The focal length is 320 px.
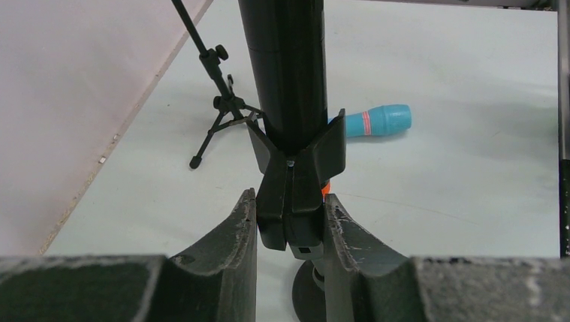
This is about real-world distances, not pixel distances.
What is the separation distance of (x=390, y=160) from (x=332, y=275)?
413 mm

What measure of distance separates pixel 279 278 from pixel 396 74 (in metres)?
0.39

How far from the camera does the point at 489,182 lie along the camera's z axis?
0.43 metres

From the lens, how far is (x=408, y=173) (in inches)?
18.15

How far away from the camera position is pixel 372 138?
1.643 feet

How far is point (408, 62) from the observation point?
0.56m

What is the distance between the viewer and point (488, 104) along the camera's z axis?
0.49 metres

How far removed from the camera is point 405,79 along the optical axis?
21.35 inches

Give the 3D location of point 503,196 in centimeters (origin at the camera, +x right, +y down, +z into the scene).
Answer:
(29.2, 4.7, 41.7)

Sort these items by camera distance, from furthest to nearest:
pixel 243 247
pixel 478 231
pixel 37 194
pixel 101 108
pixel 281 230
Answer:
pixel 101 108, pixel 37 194, pixel 478 231, pixel 281 230, pixel 243 247

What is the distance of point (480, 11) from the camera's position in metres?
0.58

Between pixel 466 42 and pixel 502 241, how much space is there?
0.35 metres

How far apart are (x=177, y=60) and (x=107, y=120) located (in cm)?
18.9

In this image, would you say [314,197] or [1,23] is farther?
[1,23]

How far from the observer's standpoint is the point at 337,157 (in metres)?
0.17

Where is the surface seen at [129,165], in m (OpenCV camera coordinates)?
(-0.274, 0.008, 0.581)

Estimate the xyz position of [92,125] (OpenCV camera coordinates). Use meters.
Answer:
(-0.345, -0.063, 0.593)

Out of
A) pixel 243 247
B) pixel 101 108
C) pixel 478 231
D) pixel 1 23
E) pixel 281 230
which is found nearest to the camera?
pixel 243 247

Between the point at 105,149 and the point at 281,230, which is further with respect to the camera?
the point at 105,149

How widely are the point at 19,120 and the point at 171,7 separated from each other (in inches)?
15.13

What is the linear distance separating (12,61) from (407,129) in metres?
0.58

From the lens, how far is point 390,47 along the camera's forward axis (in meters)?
0.59
